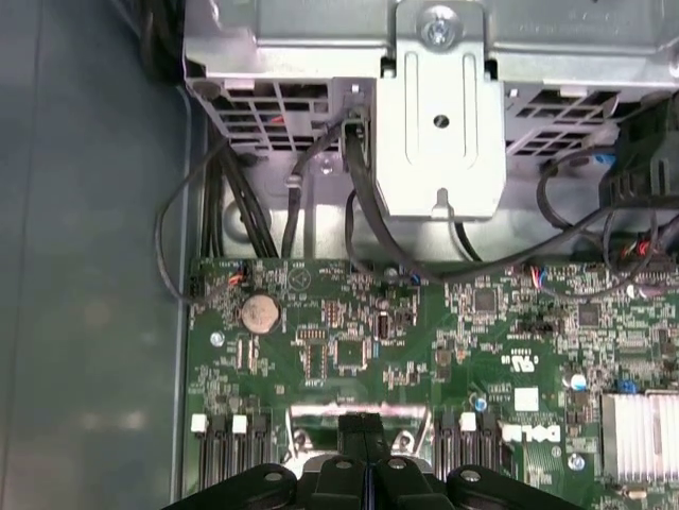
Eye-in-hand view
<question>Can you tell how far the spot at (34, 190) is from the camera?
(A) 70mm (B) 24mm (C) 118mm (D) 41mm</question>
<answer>(C)</answer>
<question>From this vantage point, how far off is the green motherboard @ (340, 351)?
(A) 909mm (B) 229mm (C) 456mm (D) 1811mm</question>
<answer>(B)</answer>
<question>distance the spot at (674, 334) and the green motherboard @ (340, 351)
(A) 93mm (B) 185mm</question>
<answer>(B)</answer>
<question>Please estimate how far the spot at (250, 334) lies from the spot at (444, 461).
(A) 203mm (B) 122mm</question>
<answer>(B)</answer>
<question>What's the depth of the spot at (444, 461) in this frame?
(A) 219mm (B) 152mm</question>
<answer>(A)</answer>
